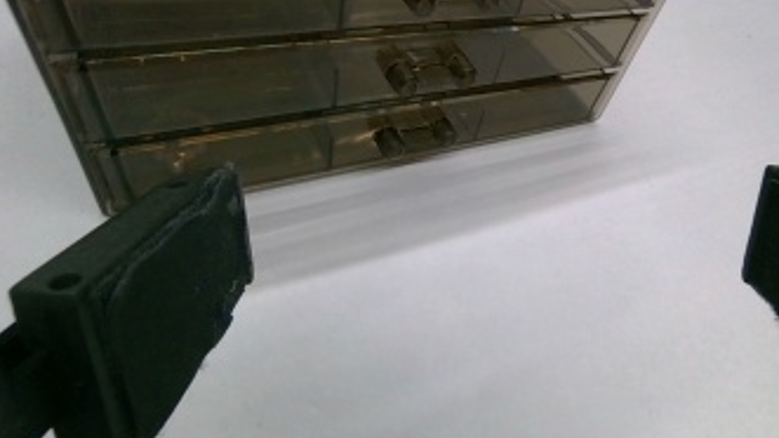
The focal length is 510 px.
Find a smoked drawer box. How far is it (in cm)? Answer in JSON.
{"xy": [342, 48], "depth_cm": 17.2}
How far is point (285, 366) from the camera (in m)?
0.161
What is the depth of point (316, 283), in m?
0.183
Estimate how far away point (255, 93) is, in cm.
17.0
